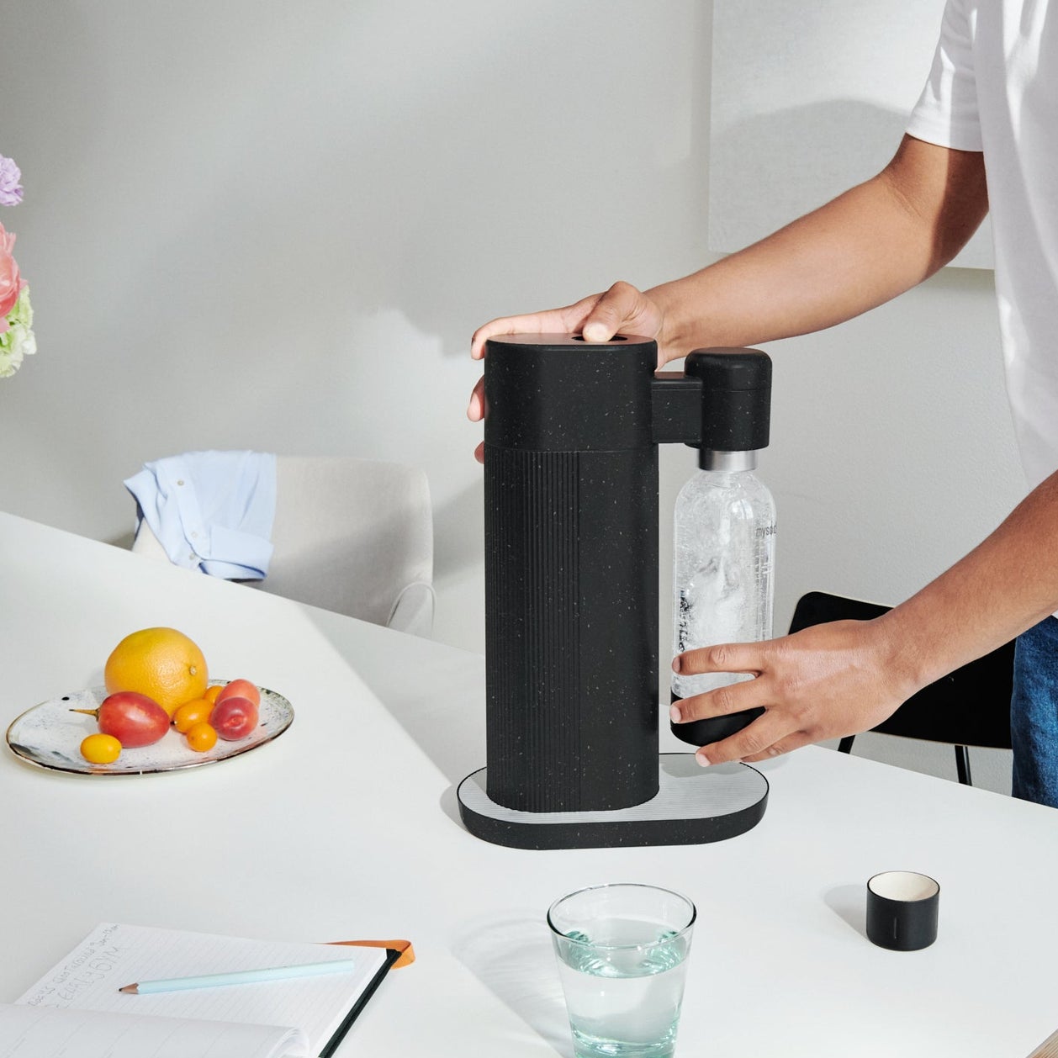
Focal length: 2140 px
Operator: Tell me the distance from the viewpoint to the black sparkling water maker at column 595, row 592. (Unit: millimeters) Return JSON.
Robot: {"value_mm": 1684}
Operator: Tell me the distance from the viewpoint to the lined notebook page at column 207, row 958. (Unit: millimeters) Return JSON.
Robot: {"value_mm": 1526}
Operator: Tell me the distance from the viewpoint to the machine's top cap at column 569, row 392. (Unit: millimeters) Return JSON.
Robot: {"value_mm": 1653}
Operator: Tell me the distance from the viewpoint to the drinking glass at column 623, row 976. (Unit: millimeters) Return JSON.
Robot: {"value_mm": 1394}
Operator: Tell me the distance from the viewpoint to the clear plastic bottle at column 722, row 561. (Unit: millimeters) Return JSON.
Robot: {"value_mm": 1739}
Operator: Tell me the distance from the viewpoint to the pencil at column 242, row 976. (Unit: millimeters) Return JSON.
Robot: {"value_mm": 1489}
